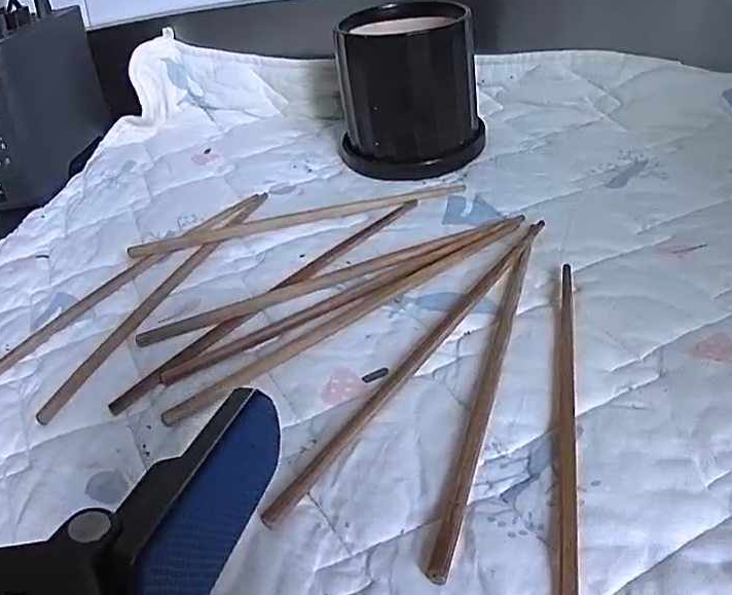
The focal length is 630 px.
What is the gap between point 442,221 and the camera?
40.0 cm

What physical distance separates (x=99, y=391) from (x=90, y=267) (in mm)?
133

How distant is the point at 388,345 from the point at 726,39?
1.268 ft

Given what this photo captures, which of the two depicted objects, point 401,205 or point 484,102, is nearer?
point 401,205

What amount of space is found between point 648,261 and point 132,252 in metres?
0.341

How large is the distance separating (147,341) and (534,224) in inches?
9.56

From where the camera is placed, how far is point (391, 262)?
373 millimetres

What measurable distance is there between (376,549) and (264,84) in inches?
18.70

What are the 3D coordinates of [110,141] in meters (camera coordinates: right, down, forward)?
(-0.274, -0.150, 0.608)

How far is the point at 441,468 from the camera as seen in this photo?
25.2cm

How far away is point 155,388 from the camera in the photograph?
1.056ft

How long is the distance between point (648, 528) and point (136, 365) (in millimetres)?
271

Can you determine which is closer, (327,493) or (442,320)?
(327,493)

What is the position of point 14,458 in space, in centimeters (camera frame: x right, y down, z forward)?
(-19.3, 9.0, 29.4)

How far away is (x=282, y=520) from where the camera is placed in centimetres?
24.7

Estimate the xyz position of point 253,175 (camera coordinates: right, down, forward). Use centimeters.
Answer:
(-9.3, -9.6, 49.9)

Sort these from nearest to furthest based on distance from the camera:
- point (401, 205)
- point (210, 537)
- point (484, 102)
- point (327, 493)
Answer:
point (210, 537)
point (327, 493)
point (401, 205)
point (484, 102)

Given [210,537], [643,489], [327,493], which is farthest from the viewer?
[327,493]

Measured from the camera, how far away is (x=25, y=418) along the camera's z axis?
12.46 inches

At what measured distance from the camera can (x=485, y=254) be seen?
0.366 m

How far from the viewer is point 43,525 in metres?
0.258

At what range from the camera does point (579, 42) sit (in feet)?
1.565

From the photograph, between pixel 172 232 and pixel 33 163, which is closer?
pixel 172 232
